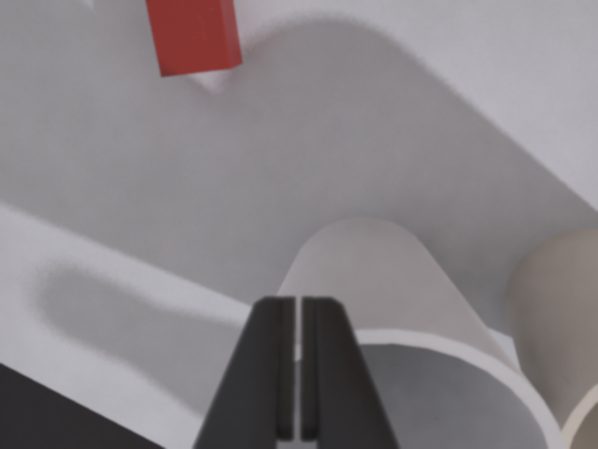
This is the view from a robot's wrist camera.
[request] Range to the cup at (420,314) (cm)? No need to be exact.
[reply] 10 cm.
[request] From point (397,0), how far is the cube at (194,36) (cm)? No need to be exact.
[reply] 6 cm.
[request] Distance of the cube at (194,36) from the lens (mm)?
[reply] 144 mm.
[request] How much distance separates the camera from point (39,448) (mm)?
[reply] 582 mm.
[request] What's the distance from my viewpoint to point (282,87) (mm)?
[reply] 167 mm.
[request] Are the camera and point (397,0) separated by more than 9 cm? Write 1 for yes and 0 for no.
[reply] 1
